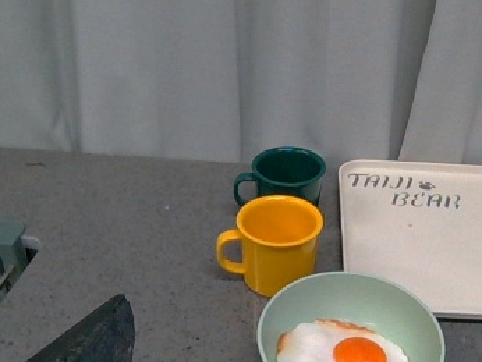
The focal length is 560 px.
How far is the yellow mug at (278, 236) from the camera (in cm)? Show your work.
Real span ≈ 9.3 cm
Edges: (245, 281), (305, 201)
Apparent span = √((305 - 245)² + (281 - 201)²) = 100 px
Depth = focal length · real span / apparent span = 560 · 9.3 / 100 = 52.1 cm
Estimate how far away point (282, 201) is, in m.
0.526
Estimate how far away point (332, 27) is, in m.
0.624
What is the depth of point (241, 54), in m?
0.653
